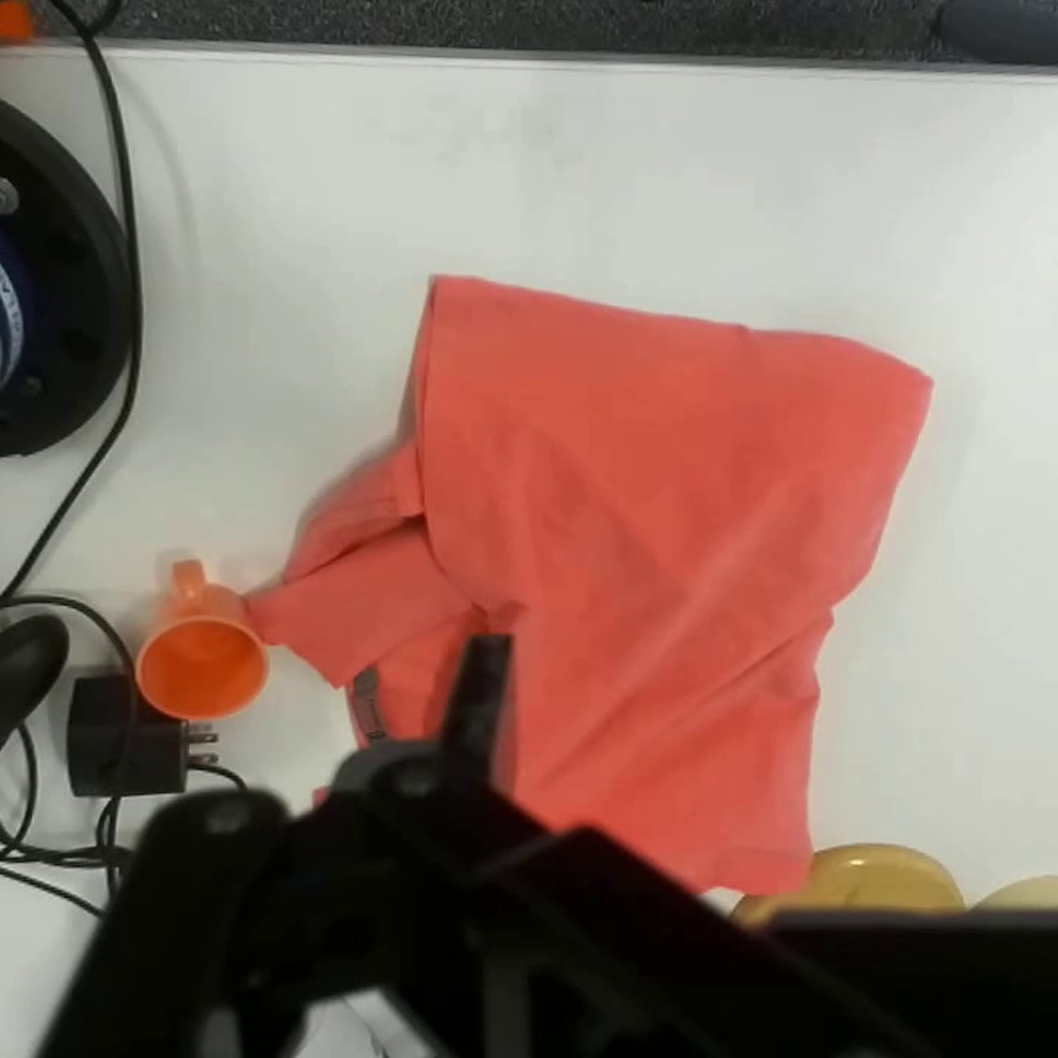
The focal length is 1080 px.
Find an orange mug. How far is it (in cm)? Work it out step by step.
Location: (202, 667)
Edges: (182, 719), (232, 589)
Size in pixels = √((232 - 182)² + (719 - 589)²) = 139 px
Actual size ≈ 6.5 cm
Distance = focal length × actual size / size in pixels = 1080 × 6.5 / 139 = 50.5 cm
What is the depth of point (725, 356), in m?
0.49
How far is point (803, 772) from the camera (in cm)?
61.8
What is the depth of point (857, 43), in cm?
116.3
